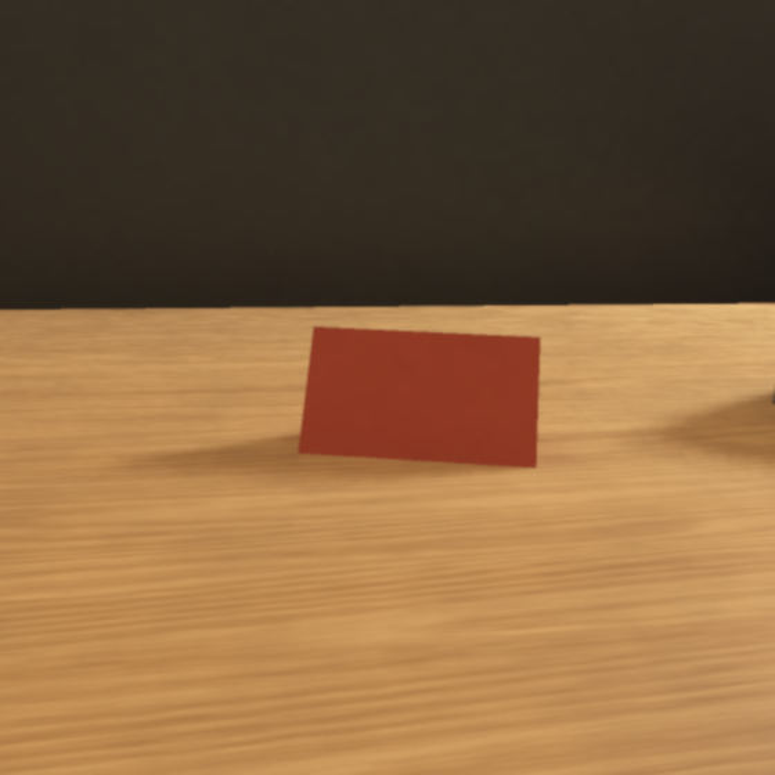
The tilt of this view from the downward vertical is 76°.
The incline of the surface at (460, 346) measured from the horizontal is 56°.
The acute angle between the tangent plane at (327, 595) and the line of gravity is 90°.
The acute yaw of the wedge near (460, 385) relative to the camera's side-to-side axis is 7°.
